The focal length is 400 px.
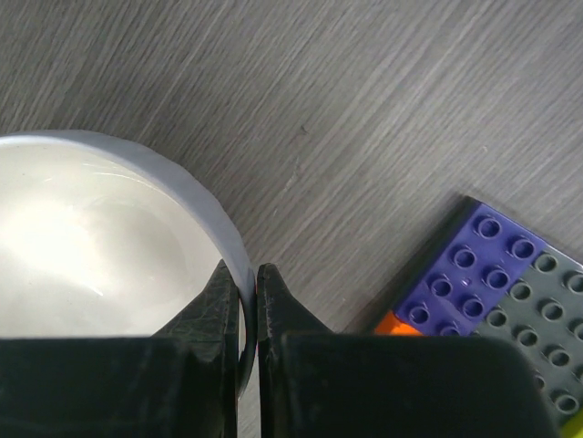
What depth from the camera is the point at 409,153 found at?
0.612 ft

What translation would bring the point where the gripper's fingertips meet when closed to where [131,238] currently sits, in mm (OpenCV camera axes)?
(-52, -12, 12)

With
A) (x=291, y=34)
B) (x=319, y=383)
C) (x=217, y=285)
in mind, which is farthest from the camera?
(x=291, y=34)

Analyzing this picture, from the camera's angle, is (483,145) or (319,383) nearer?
(319,383)

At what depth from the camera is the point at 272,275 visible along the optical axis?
0.408 feet

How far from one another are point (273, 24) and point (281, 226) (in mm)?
92

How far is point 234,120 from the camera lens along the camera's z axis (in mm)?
184

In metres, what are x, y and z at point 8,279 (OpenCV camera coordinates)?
(-0.112, 0.024, 0.146)

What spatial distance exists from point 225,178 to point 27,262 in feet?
0.30

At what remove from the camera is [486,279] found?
0.17 meters

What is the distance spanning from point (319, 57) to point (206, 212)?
102 millimetres

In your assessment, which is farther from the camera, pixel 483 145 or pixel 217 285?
pixel 483 145

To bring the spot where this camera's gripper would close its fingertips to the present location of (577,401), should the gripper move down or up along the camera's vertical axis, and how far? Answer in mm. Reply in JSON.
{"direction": "down", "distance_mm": 63}

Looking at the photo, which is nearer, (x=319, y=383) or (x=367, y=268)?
(x=319, y=383)

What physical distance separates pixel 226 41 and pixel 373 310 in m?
0.15

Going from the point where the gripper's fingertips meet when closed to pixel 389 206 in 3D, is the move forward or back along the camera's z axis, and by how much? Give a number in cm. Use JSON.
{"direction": "forward", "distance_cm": 4.5}

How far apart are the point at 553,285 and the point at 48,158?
210 mm

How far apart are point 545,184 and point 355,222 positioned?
86mm

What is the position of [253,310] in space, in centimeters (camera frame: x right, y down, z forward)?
(-0.9, 2.2, 9.5)

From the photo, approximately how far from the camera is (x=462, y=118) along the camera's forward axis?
18.2 centimetres

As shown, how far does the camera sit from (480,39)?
0.571 feet

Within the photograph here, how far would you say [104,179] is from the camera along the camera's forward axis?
0.14 metres

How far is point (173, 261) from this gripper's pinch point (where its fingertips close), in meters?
0.04

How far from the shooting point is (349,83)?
0.589 feet

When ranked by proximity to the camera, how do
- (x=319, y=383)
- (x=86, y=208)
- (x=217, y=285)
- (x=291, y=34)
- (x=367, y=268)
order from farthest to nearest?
(x=367, y=268) → (x=291, y=34) → (x=86, y=208) → (x=217, y=285) → (x=319, y=383)

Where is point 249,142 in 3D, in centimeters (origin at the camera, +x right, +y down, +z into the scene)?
(-2.0, -3.6, 18.7)

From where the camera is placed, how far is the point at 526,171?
18.7 centimetres
